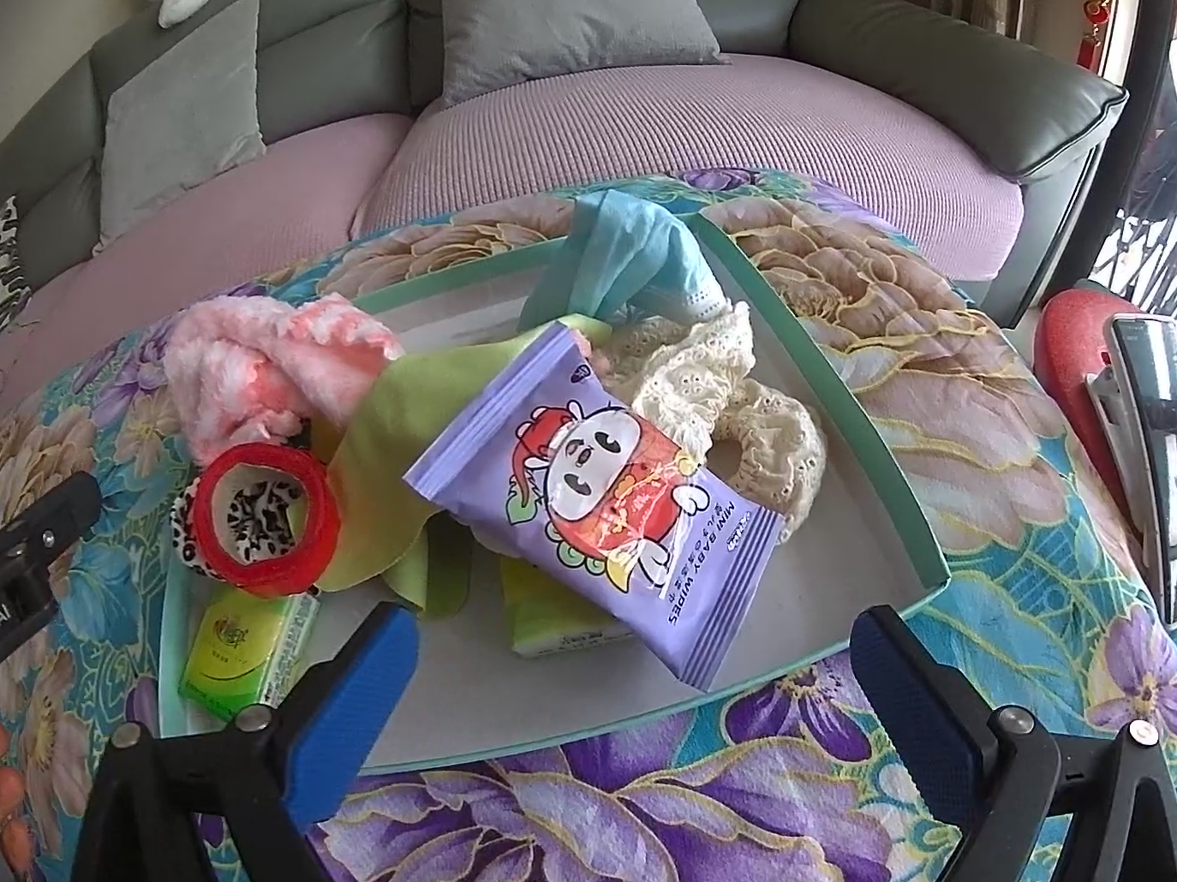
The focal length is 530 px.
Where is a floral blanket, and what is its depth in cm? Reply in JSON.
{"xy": [760, 825], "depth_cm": 13.2}
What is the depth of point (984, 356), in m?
0.228
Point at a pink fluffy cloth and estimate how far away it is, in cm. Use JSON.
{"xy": [251, 369], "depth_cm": 16.2}
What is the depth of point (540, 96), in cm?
53.1
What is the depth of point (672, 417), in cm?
17.5
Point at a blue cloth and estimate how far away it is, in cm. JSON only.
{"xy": [622, 253], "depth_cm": 18.9}
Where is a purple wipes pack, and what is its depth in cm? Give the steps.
Location: (546, 465)
Edges: (559, 579), (662, 433)
Apparent size = sqrt((662 - 559)**2 + (579 - 433)**2) = 179 px
True size ~ 4.7 cm
Distance from the camera = focal length * true size / apparent size = 530 * 4.7 / 179 = 13.9 cm
